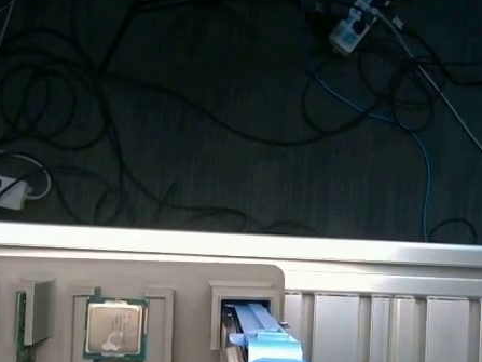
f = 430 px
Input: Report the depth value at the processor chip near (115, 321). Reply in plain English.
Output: From the viewpoint of this photo, the processor chip near (115, 321) is 25.7 centimetres away.
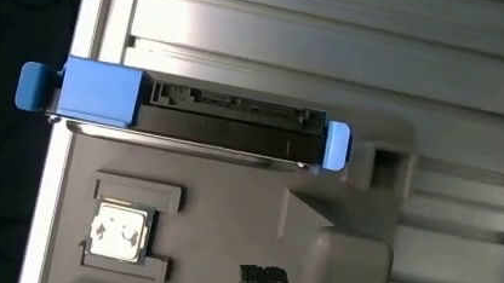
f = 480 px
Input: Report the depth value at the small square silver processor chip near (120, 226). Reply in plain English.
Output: From the viewpoint of this photo, the small square silver processor chip near (120, 226) is 30.2 centimetres away.
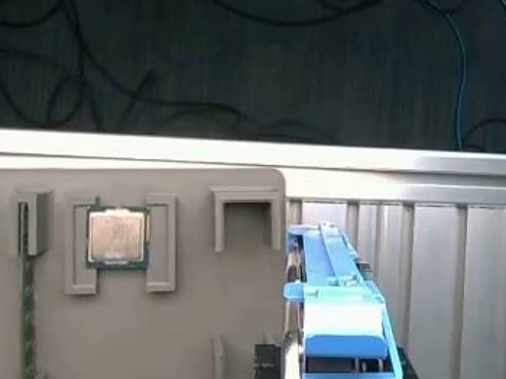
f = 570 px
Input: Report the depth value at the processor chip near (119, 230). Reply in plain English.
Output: From the viewpoint of this photo, the processor chip near (119, 230) is 34.8 centimetres away.
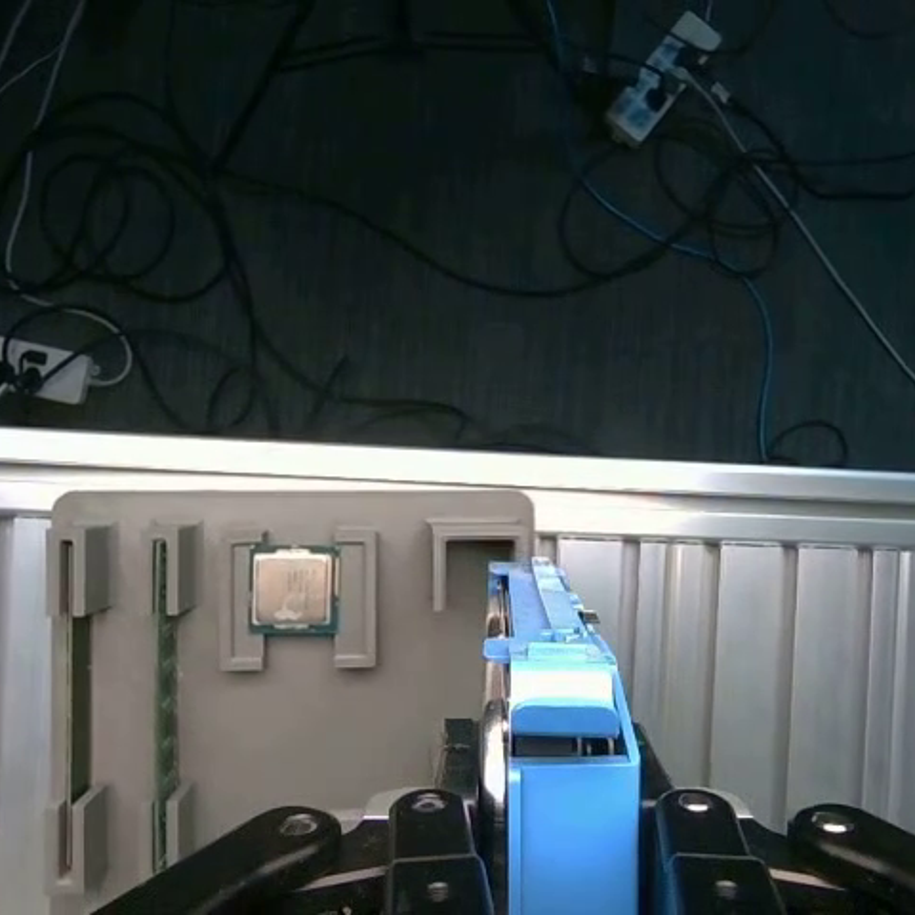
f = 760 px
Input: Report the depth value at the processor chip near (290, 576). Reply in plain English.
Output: From the viewpoint of this photo, the processor chip near (290, 576) is 32.0 centimetres away.
